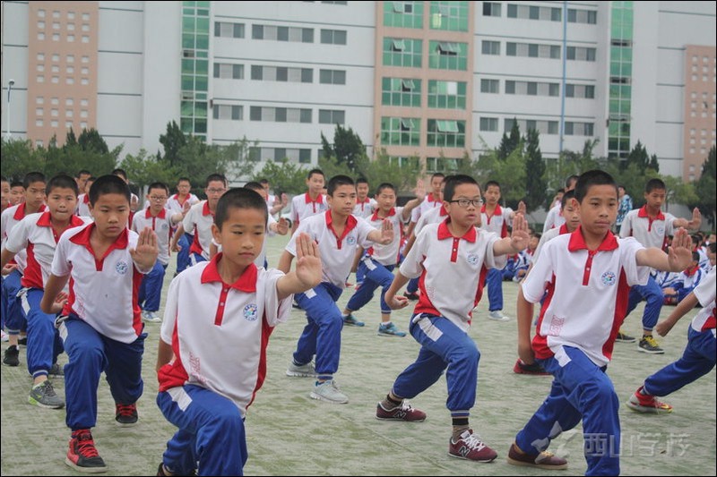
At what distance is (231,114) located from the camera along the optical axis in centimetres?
5591

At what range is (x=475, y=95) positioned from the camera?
5900 centimetres

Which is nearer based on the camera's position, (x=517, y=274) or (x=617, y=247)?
(x=617, y=247)

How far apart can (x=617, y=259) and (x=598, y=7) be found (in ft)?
194

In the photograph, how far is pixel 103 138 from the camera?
182 ft

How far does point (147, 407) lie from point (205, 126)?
5036cm

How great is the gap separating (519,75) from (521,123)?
312 cm

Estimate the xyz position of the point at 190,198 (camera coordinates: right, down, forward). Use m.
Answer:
(-2.75, -0.66, 14.68)

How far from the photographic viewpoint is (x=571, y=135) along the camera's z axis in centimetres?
6038

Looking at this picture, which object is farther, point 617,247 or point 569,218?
point 569,218

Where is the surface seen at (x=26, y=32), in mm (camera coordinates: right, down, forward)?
(-20220, -12552, 54656)

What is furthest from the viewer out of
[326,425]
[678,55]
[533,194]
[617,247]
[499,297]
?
[678,55]

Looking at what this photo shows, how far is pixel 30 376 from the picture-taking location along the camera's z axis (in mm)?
7551

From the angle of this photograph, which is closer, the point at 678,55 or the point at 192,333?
the point at 192,333

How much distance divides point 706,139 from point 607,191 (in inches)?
2413

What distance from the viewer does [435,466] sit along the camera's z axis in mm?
5219

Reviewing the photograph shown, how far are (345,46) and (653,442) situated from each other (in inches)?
2074

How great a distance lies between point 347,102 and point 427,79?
18.6 feet

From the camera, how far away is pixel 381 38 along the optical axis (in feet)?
188

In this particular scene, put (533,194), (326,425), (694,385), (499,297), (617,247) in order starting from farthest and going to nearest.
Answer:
(533,194), (499,297), (694,385), (326,425), (617,247)

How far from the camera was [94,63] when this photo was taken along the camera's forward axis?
180ft

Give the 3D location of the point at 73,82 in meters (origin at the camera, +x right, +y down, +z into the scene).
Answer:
(-17.31, -9.46, 54.44)

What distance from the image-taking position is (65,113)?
54656 millimetres
